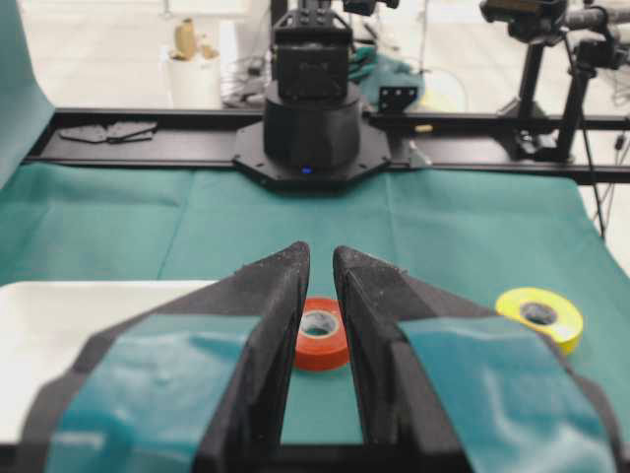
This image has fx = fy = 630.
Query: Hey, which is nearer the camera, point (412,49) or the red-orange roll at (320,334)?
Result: red-orange roll at (320,334)
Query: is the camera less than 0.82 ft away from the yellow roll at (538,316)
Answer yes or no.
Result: no
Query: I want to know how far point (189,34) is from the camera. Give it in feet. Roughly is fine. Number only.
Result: 7
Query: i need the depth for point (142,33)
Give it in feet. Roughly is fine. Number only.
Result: 11
